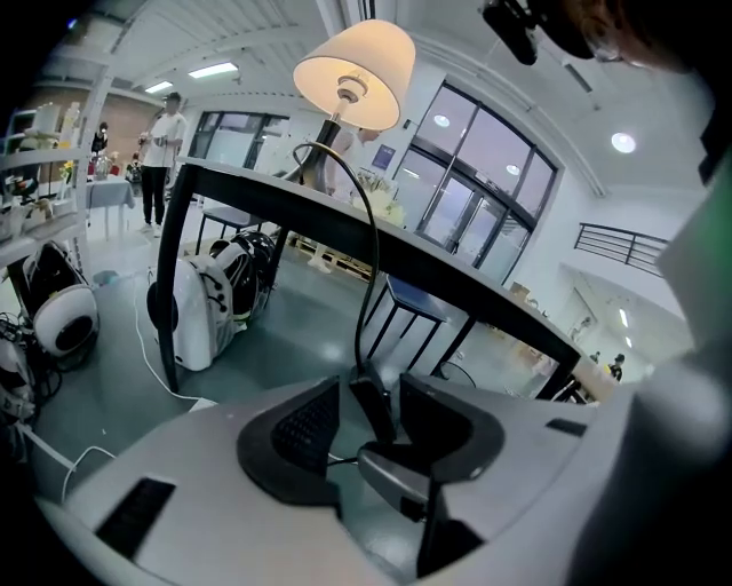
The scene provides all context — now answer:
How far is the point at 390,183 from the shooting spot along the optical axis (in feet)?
8.83

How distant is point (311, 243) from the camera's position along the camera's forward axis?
2.15 meters

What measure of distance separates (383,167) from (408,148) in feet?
2.50

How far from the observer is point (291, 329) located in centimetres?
95.9

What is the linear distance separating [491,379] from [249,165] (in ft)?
17.98

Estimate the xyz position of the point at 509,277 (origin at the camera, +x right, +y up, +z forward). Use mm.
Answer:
(3492, 345, 3619)

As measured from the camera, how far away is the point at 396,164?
9.049 feet

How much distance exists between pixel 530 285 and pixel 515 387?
3.07 metres

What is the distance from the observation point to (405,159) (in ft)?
9.56

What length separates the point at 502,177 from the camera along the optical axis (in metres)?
2.85

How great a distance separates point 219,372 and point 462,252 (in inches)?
165.76

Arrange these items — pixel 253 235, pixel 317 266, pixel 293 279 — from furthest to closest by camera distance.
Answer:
1. pixel 317 266
2. pixel 293 279
3. pixel 253 235

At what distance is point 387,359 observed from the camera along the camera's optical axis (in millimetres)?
1091

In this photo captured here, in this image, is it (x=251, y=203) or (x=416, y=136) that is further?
(x=416, y=136)

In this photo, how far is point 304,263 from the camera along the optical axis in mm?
1877

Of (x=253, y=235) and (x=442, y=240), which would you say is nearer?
(x=253, y=235)

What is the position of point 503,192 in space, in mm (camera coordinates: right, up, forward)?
(2984, 2184, 2960)
